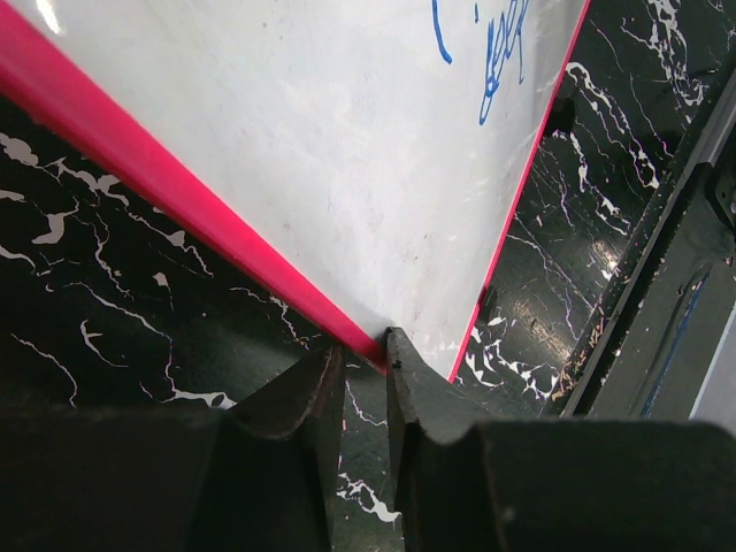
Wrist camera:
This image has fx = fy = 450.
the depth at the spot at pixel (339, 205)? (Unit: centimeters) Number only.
10.3
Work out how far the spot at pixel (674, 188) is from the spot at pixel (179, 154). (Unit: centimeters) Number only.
47.3
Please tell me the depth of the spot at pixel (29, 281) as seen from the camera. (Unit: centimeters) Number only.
18.7
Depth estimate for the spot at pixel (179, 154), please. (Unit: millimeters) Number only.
61
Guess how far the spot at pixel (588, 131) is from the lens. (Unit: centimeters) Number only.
35.1
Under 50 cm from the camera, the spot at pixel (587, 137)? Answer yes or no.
Yes
